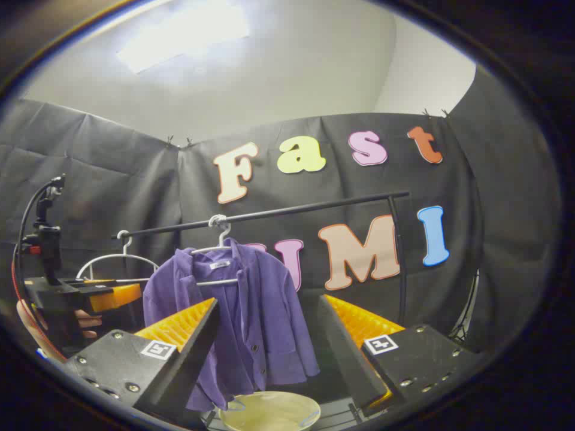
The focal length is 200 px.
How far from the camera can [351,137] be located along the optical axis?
916mm

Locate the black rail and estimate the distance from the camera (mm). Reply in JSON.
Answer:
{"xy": [265, 214], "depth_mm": 466}

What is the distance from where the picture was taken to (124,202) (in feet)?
1.941

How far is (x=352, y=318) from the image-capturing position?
4.12 inches

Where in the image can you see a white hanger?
(220, 242)

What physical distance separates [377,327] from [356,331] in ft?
0.044

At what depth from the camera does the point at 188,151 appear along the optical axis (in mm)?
1073

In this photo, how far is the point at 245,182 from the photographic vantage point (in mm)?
912

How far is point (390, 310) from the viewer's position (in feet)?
2.046

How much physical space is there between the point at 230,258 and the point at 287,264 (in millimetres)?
349

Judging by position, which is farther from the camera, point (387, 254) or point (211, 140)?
point (211, 140)

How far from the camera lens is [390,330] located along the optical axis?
0.080 meters

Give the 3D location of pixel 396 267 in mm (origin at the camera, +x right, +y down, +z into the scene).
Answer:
(463, 237, 677)

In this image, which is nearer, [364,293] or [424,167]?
[364,293]

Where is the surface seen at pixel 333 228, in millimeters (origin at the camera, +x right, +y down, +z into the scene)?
(186, 60, 743)

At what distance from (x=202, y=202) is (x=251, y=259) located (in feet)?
1.989

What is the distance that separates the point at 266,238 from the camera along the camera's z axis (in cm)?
81.9

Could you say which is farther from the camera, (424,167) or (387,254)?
(424,167)

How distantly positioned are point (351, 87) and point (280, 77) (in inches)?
24.17
